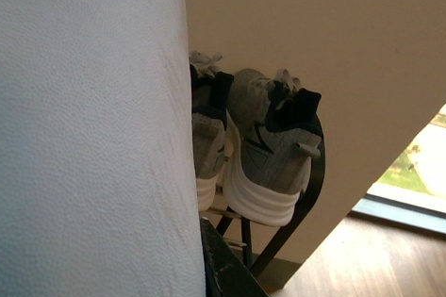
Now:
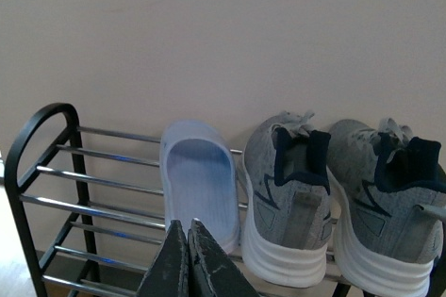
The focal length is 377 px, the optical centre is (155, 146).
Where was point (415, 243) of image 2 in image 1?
[288, 177]
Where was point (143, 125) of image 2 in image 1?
hidden
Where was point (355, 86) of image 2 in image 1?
[261, 36]
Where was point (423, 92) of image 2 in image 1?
[315, 51]
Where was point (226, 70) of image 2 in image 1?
hidden
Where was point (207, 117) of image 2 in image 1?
hidden
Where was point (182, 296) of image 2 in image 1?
on the gripper
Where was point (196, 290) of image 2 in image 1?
on the gripper
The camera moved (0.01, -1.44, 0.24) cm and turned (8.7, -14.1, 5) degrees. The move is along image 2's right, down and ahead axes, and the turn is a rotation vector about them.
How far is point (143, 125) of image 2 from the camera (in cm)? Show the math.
Same point in image 1: hidden, so can't triangulate
Depth: about 60.6 cm
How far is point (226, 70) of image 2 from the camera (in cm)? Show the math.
Same point in image 1: hidden, so can't triangulate
Depth: about 52.3 cm
